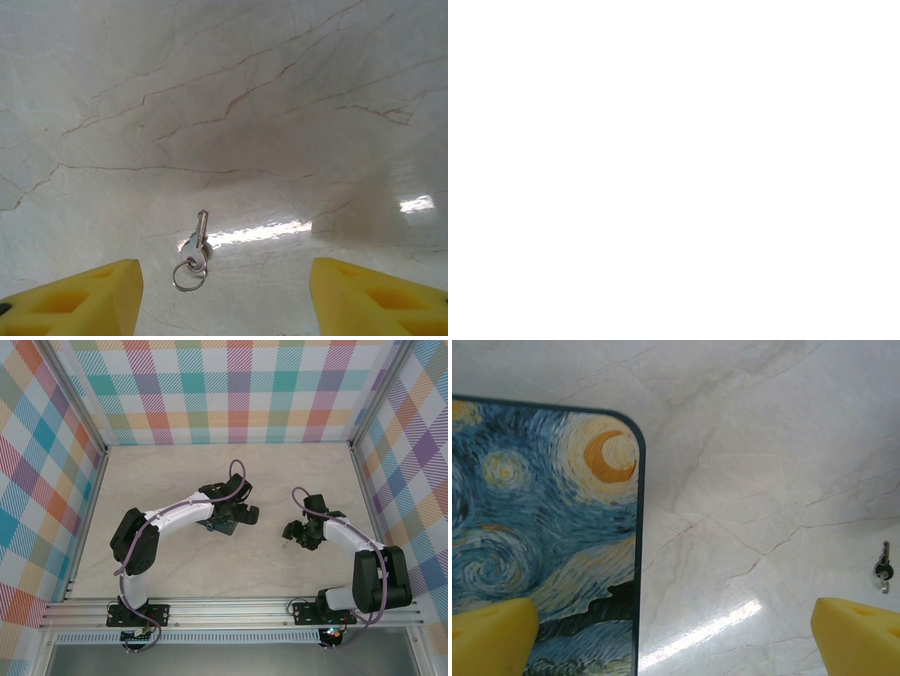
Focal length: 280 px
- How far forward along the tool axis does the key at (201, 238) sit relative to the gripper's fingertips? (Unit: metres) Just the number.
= 0.027
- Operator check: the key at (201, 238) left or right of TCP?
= left
